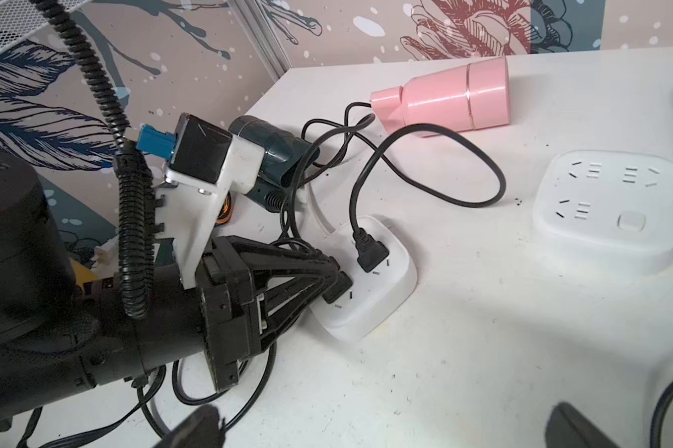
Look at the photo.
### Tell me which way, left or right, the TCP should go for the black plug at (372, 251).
Hmm, left.

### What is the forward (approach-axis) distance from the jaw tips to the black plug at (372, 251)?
Estimated 19.5 cm.

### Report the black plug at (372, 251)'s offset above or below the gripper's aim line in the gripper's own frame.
It's 6.0 cm down.

